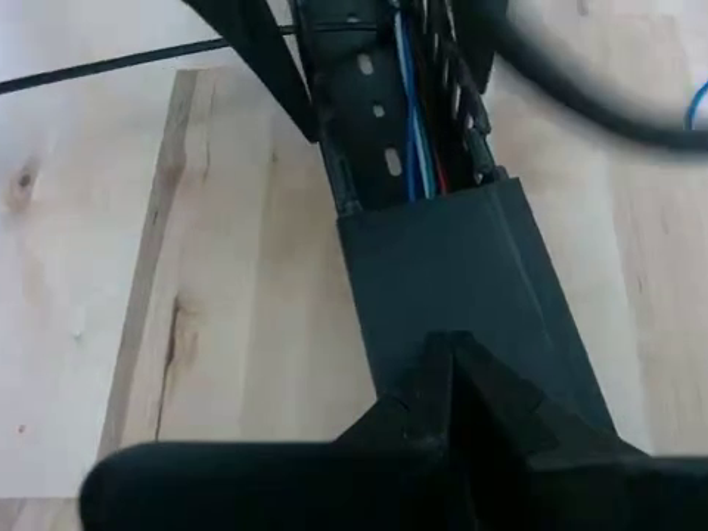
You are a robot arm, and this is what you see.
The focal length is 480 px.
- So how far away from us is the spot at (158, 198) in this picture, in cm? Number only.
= 16.3
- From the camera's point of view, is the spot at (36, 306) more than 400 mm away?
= no
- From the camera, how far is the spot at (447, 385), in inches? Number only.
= 3.0
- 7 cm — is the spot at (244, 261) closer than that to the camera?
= no
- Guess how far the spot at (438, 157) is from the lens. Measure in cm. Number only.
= 12.2
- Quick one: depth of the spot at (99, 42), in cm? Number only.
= 18.4
